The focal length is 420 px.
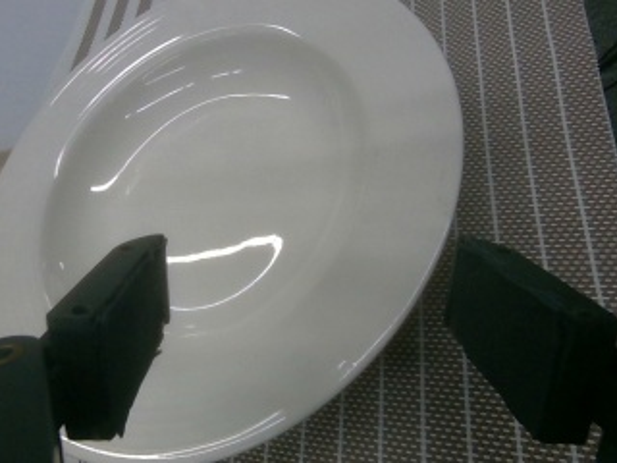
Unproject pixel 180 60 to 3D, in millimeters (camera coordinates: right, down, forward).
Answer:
(-64, -85, 203)

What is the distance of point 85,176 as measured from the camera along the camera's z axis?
0.654ft

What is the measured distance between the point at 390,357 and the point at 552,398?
7.7 cm

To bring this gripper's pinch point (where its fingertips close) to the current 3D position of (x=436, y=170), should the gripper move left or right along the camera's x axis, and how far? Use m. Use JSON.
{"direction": "right", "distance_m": 0.038}

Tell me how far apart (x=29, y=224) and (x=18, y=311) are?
43mm

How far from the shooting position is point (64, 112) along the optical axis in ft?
0.67

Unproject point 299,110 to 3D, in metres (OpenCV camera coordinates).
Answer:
(-0.004, -0.051, 0.177)

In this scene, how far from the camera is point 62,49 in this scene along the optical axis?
0.29 meters

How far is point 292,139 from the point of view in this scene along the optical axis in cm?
17.7

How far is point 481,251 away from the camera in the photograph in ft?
0.30

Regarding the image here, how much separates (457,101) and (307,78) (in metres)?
0.07

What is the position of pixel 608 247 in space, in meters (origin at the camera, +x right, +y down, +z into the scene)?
(0.093, 0.005, 0.140)

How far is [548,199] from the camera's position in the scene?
0.494ft

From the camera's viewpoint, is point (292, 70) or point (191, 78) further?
point (191, 78)

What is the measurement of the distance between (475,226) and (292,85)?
0.09 meters

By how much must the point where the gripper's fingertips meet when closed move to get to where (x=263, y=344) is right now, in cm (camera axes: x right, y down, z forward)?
(-1.3, 2.8, 2.1)

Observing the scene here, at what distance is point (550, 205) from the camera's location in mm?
150

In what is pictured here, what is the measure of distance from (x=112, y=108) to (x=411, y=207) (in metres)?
0.16

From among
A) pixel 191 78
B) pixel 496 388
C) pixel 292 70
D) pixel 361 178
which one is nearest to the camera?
pixel 496 388

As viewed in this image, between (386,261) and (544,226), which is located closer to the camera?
(386,261)

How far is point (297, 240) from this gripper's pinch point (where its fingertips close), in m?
0.05

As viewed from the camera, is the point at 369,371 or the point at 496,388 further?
the point at 369,371

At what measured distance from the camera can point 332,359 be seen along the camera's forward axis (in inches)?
4.45

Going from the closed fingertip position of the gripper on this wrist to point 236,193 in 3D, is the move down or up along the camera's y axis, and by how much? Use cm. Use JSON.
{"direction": "up", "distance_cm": 2.5}

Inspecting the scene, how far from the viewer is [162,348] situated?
0.500 ft

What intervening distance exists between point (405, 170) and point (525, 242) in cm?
5.2

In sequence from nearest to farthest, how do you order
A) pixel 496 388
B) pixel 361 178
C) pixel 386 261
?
pixel 496 388 < pixel 386 261 < pixel 361 178
